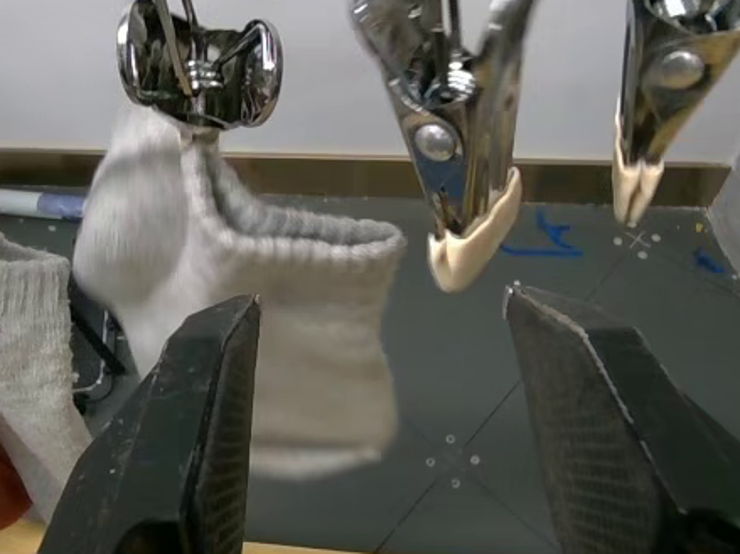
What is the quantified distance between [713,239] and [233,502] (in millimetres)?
1137

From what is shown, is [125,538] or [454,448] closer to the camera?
[125,538]

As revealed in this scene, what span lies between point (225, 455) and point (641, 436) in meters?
0.04

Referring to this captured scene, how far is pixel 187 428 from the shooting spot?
6.6 cm

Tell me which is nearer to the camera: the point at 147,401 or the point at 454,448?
the point at 147,401

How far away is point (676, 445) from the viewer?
66 millimetres

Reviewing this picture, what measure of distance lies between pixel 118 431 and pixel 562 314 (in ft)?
0.18

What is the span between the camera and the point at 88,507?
6.0cm

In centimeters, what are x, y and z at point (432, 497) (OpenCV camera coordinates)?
(7.9, 28.3, 87.0)

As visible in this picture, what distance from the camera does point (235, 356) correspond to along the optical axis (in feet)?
0.26

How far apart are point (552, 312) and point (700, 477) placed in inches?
1.20

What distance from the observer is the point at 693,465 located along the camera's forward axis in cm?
6.4

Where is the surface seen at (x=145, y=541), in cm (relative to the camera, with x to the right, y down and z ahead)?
(-2.0, 2.4, 5.9)

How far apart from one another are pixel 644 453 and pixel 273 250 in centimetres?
13.5

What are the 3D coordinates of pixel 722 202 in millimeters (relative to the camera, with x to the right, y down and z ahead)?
(546, -116, 1048)

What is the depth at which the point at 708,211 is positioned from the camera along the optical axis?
1087mm

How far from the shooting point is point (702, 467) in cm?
6.4

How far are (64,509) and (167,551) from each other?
1.1cm

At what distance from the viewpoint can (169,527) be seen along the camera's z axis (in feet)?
0.19

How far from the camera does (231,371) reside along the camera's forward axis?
0.08 meters
